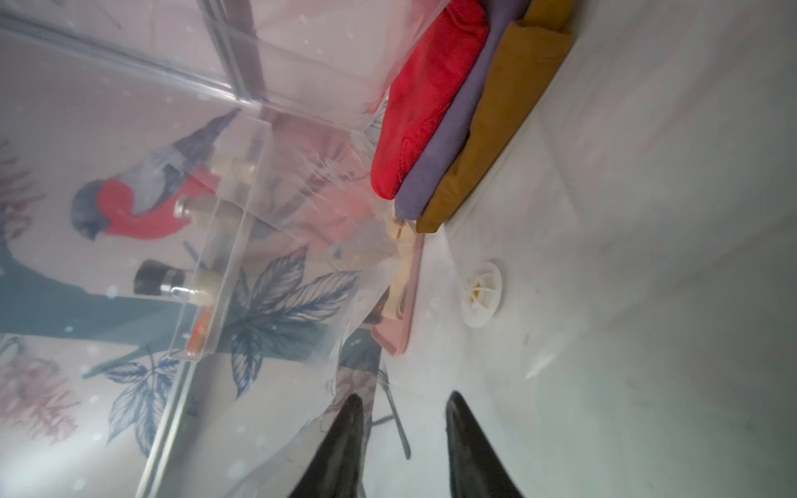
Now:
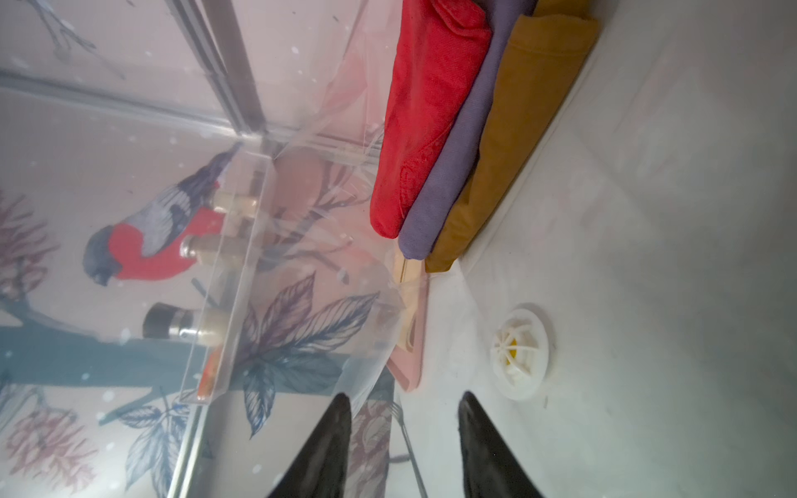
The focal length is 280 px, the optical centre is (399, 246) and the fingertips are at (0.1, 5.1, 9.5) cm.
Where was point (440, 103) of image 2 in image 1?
[440, 85]
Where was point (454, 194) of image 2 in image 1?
[445, 165]
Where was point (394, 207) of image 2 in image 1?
[393, 172]
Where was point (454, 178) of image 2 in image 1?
[447, 152]
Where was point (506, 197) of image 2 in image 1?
[487, 174]
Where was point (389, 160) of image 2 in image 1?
[391, 131]
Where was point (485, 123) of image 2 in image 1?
[476, 108]
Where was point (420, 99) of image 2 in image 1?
[424, 79]
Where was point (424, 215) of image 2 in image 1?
[418, 181]
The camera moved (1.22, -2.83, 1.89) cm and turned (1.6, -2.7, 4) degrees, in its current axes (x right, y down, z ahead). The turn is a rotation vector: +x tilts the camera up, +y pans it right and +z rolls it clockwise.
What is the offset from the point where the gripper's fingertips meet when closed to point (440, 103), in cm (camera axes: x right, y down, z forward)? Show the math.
In image 1: (440, 85)
Lens distortion: small, but non-square pixels can throw off triangulation
Estimated depth ~ 22.7 cm
Right of the camera ~ 3.3 cm
Down from the camera ~ -10.8 cm
Offset = (right, down, depth) - fingertips = (3.3, -10.8, 22.7) - (0.1, 5.1, 9.5) = (3.2, -15.9, 13.2) cm
Between the fingers? no
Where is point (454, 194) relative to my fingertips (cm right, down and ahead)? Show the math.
In image 1: (445, 165)
Lens distortion: small, but non-square pixels can throw off triangulation
Estimated depth ~ 26.3 cm
Right of the camera ~ 5.1 cm
Down from the camera ~ -4.5 cm
Offset = (right, down, depth) - fingertips = (5.1, -4.5, 26.3) - (0.1, 5.1, 9.5) = (5.0, -9.6, 16.8) cm
Between the fingers? no
